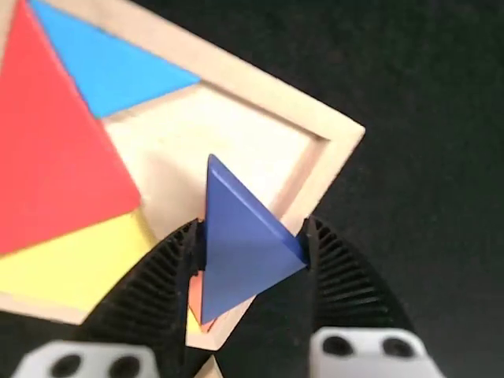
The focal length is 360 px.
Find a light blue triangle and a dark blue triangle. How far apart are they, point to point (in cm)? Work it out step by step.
Light blue triangle: at (111, 67), depth ≈ 10.8 cm
Dark blue triangle: at (240, 244), depth ≈ 12.0 cm
Gap across the image ≈ 6.7 cm
Depth gap = 12.0 − 10.8 = 1.2 cm
Total distance = √(gap across the image² + depth gap²) = √(6.7² + 1.2²) = 6.8 cm
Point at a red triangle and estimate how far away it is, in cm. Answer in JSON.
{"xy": [56, 141], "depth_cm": 11.5}
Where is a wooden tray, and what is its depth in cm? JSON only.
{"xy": [268, 94], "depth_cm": 12.5}
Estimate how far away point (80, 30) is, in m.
0.102
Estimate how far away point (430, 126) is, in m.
0.157
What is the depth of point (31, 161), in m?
0.117
